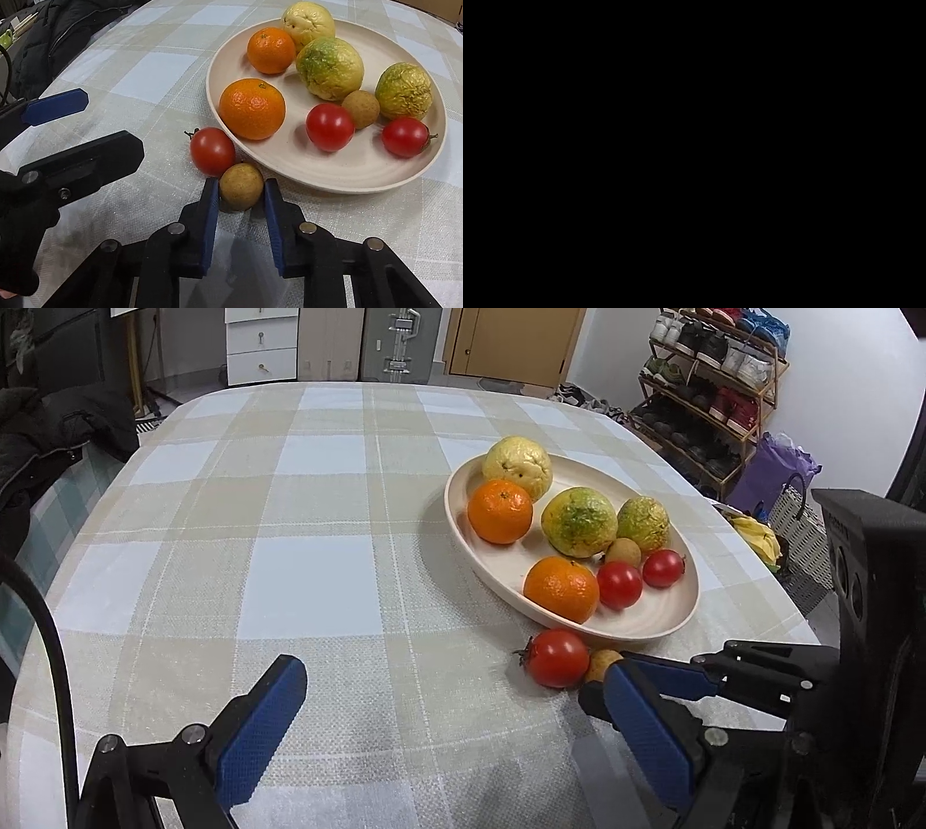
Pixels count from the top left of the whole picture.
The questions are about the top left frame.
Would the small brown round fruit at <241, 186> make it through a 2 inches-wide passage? yep
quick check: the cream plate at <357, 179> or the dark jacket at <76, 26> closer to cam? cream plate
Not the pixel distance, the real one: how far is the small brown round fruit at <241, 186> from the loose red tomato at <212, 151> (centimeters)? 2.6
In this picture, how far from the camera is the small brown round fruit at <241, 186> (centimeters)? 11.1
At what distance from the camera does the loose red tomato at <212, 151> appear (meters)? 0.124
